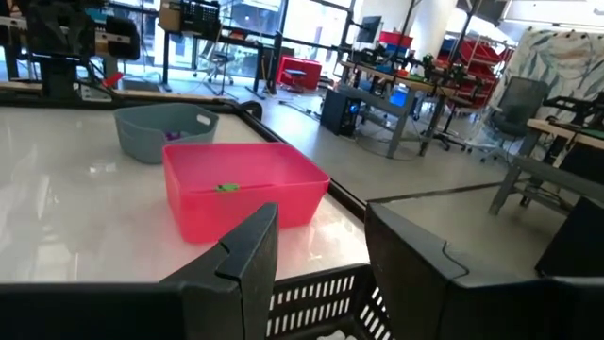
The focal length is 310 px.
How far left or right of the fingertips is the pink bin seen at (x=277, y=178)? (in centimetres)
Answer: Left by 4.6 cm
how far forward must the claw go to be level with the pink bin seen at (x=277, y=178)
(in centimetres)
Answer: 34.3 cm
